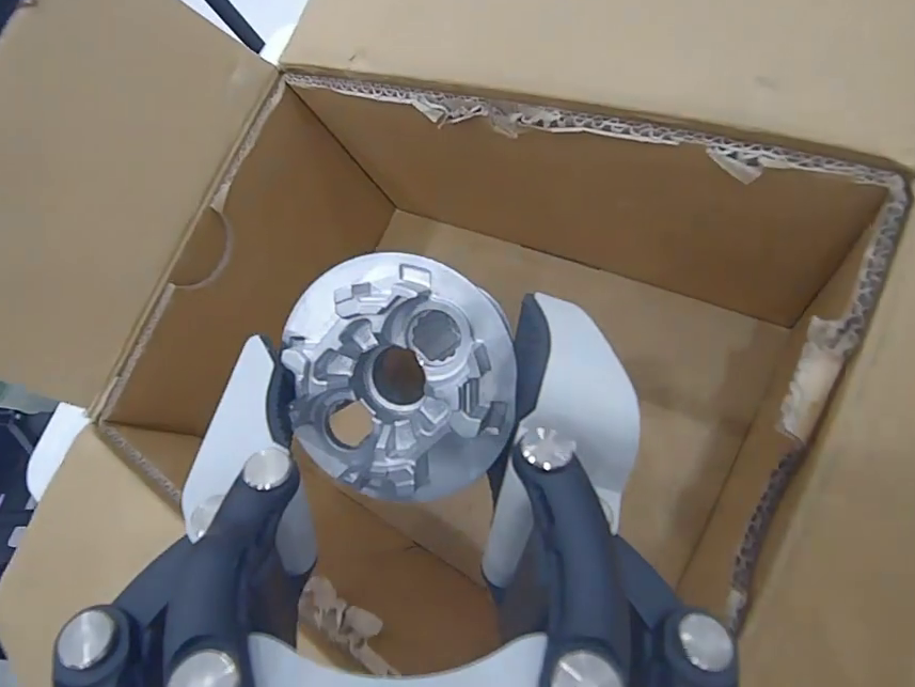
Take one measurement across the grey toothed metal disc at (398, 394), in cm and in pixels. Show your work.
True size ≈ 5.6 cm
Edge pixels: (398, 253), (398, 500)
Apparent size = 500 − 253 = 247 px
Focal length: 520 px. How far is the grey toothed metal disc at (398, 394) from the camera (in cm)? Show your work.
Distance from the camera = focal length × true size / apparent size = 520 × 5.6 / 247 = 11.8 cm
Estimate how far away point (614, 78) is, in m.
0.199
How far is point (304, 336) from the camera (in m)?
0.118
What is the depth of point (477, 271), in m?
0.374
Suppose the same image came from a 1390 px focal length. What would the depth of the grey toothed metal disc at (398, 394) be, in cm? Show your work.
Distance from the camera = focal length × true size / apparent size = 1390 × 5.6 / 247 = 31.5 cm
